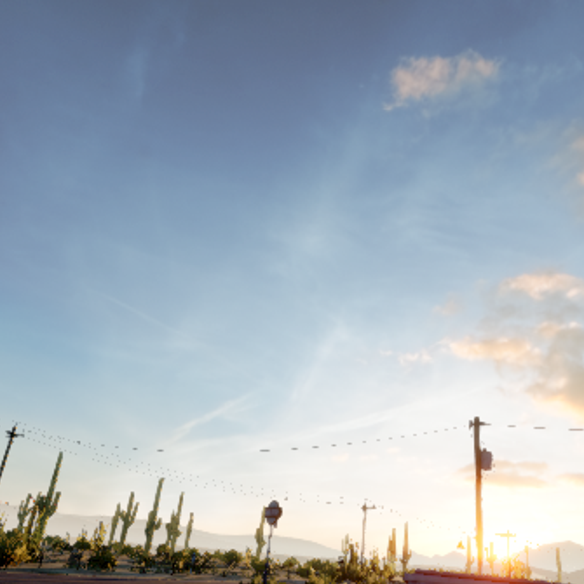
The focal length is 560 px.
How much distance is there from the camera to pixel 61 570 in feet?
114

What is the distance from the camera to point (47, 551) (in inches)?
2177

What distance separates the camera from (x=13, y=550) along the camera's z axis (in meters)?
31.9

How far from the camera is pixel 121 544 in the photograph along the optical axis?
63164mm

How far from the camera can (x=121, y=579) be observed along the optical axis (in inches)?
1255

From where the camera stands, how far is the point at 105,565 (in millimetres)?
37268

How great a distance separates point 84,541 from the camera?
219 ft

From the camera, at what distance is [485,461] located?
69.9 feet

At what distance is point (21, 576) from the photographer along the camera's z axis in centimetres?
2797
